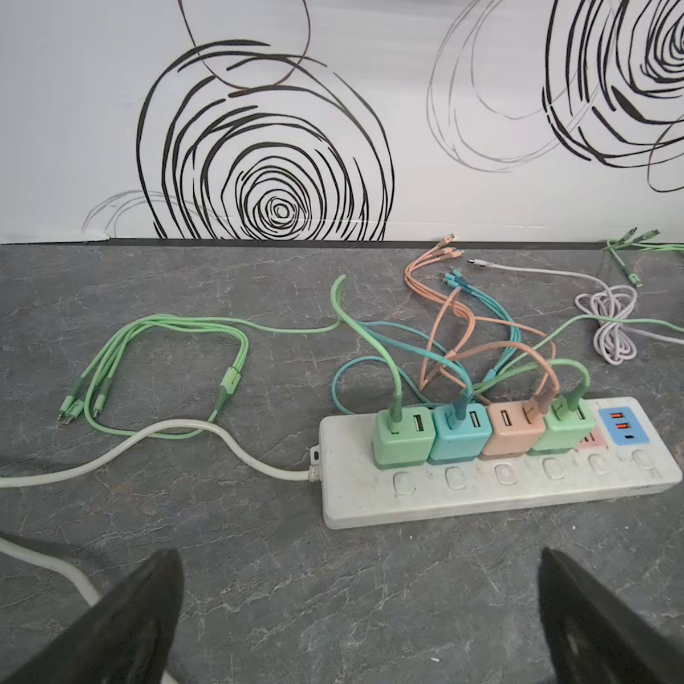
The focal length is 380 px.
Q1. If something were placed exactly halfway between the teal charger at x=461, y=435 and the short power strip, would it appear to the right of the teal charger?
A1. Yes

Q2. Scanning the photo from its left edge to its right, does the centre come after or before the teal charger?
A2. Before

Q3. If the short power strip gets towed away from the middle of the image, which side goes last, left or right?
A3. Left

